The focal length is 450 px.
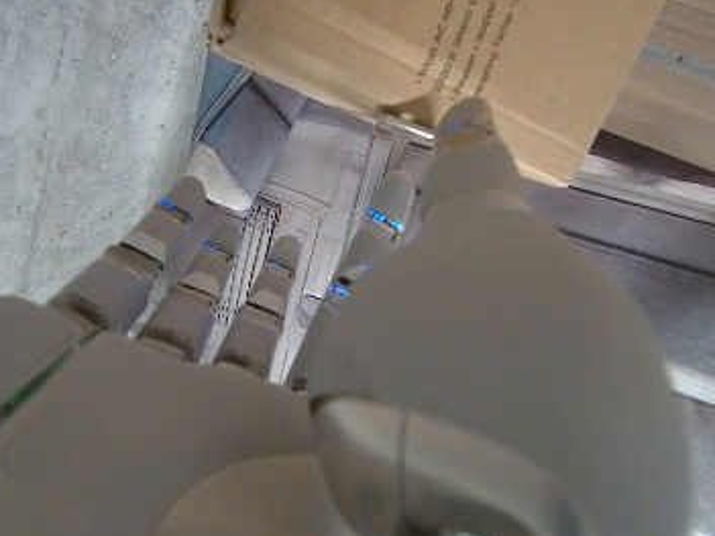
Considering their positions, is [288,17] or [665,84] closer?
[288,17]

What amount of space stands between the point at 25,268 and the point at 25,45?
0.711 ft

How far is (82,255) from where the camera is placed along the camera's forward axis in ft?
1.764

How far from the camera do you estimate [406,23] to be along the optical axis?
14.7 cm

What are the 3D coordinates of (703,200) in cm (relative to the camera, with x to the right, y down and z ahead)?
(36.6, -6.7, 52.5)

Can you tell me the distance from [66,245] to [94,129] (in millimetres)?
133

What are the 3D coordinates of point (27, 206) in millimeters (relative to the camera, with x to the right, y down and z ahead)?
(-337, -58, 427)

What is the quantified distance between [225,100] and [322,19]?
1.428 feet

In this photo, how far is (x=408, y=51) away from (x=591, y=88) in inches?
3.08

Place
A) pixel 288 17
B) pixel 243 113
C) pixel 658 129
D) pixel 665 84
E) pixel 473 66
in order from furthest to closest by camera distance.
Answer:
pixel 243 113 → pixel 658 129 → pixel 665 84 → pixel 473 66 → pixel 288 17

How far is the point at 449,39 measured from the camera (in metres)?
0.152

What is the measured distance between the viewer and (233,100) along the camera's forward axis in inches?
20.85

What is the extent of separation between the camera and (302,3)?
13.6 cm

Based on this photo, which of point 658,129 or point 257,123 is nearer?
point 658,129

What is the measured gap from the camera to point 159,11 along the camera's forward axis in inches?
19.24

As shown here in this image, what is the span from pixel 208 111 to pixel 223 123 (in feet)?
0.088

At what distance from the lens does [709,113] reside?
334 millimetres

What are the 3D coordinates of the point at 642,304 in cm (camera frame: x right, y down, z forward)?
(31.9, 3.8, 55.2)

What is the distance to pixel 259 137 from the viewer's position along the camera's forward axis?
535 mm

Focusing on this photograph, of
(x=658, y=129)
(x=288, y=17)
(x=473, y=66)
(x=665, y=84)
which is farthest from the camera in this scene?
(x=658, y=129)

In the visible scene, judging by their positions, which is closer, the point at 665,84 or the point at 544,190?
the point at 665,84

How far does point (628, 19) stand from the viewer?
175mm

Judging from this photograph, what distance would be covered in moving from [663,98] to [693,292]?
10.94 inches
